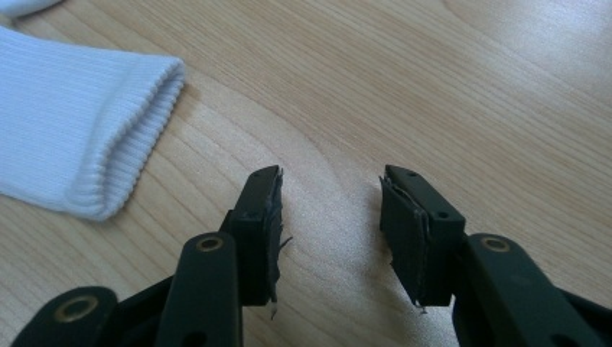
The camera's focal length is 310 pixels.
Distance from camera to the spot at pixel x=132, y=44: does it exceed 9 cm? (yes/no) yes
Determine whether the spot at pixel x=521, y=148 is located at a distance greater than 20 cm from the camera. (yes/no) no
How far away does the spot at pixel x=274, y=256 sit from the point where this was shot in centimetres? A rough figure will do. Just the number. 8
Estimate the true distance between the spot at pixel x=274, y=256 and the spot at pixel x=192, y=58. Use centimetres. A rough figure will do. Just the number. 11
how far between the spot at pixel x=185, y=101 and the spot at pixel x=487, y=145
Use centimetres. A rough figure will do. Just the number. 13
